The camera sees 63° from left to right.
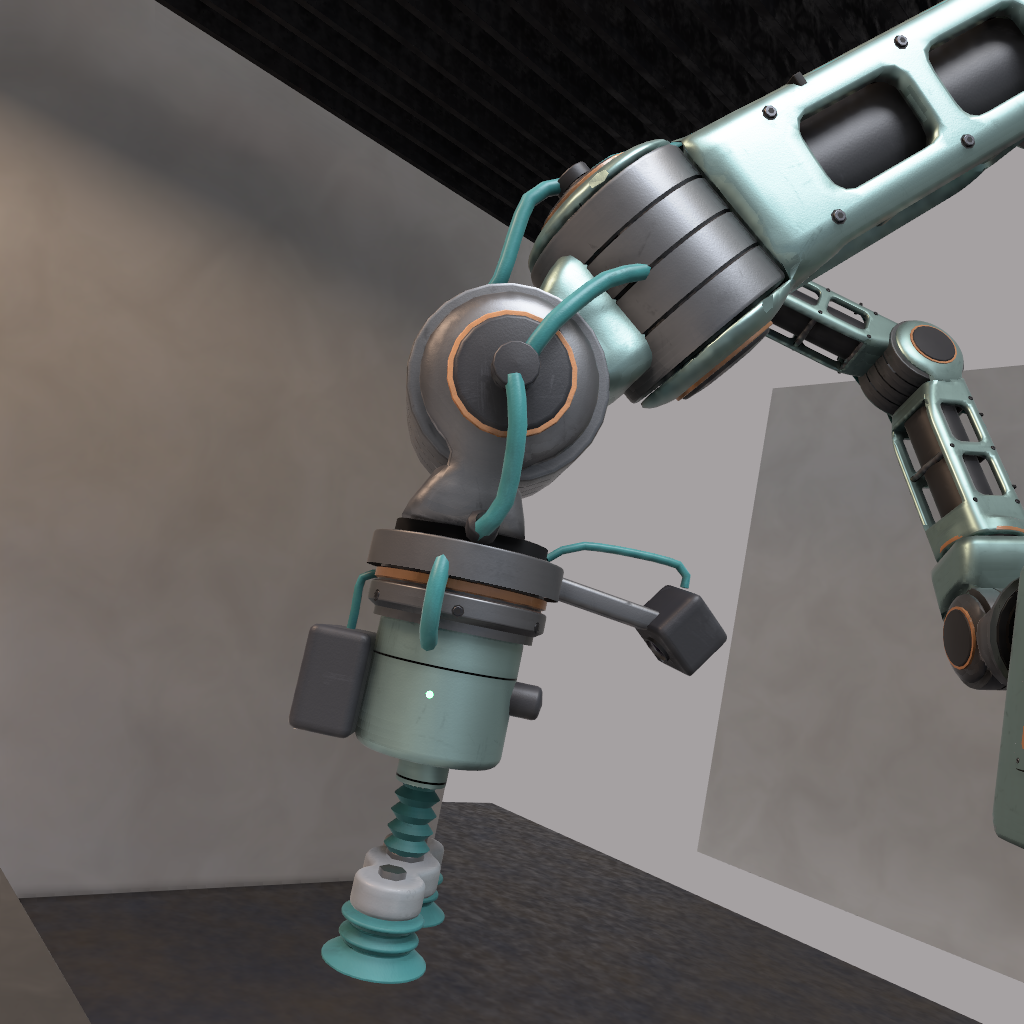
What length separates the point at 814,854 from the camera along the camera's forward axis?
16.835 ft

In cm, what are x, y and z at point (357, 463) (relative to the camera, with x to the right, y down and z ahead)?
(-67.4, -21.2, 363.4)

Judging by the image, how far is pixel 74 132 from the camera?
112.60 inches

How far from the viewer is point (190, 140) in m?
3.120

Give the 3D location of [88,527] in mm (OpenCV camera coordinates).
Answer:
(-1488, 54, 2924)

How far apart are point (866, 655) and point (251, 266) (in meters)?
4.199

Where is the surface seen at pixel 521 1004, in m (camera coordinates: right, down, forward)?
(0.032, 1.653, 2.793)

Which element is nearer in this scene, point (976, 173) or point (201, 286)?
point (976, 173)

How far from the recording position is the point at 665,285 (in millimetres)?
287

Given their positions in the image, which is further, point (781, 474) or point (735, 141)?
point (781, 474)

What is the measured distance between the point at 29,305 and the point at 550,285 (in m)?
3.040

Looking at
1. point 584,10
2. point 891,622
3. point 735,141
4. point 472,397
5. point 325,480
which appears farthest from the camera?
point 891,622

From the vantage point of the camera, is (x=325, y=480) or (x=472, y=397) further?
(x=325, y=480)

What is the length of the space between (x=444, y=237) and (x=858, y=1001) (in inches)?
149.34

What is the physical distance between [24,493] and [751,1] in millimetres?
2674

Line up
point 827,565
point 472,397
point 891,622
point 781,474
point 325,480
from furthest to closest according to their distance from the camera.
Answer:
point 781,474 → point 827,565 → point 891,622 → point 325,480 → point 472,397

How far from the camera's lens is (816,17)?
7.830 ft

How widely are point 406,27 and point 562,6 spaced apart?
1.647ft

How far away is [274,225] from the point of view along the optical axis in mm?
3350

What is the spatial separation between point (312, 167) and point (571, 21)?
4.511 feet

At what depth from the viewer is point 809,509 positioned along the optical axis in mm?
5725

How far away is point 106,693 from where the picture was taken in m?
2.978

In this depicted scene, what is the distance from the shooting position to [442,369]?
27.3 cm
